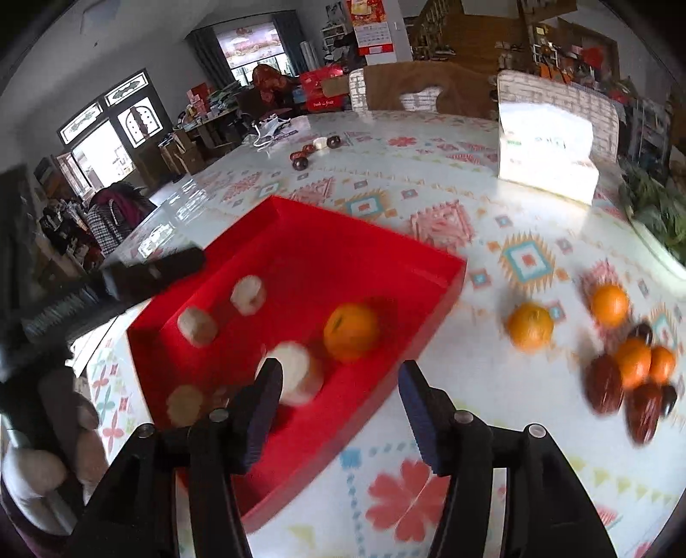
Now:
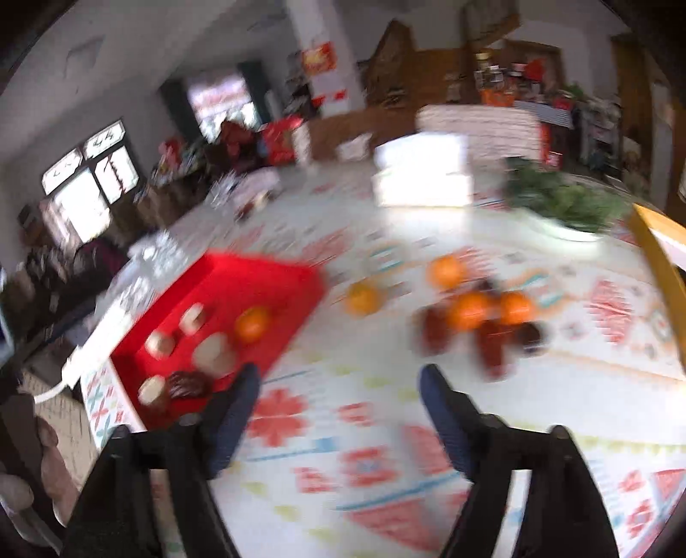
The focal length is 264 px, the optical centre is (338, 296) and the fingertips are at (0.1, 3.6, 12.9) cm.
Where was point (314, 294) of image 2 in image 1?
[452, 298]
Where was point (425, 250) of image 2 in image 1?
[567, 257]
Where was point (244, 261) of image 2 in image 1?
[327, 220]
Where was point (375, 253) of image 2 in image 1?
[513, 248]
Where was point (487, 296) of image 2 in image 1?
[650, 350]
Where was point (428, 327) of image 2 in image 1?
[599, 379]
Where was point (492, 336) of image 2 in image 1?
[653, 401]
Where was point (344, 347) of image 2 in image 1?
[512, 394]
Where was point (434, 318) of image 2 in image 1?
[613, 372]
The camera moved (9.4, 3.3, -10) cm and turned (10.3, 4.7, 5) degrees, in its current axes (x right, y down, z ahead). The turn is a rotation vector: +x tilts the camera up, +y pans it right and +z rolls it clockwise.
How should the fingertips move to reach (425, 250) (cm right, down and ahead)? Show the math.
In image 1: (567, 257)
Lens distortion: too large to triangulate
Depth ≈ 29.6 cm
Right of the camera ≈ 10.3 cm
Down from the camera ≈ -5.5 cm
From the fingertips = (right, down, depth) − fingertips = (10.3, -5.5, 29.6) − (0.1, 3.6, 12.9) = (10.2, -9.1, 16.7) cm
If I closed now, would that point be between the fingertips? no
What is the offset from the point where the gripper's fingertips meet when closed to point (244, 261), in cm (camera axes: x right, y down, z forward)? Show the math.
In image 1: (327, 220)
Lens distortion: too large to triangulate
Depth ≈ 32.8 cm
Right of the camera ≈ -12.4 cm
Down from the camera ≈ -4.6 cm
From the fingertips = (right, down, depth) − fingertips = (-12.4, -4.6, 32.8) − (0.1, 3.6, 12.9) = (-12.5, -8.2, 19.9) cm
If I closed now, would that point be between the fingertips? no
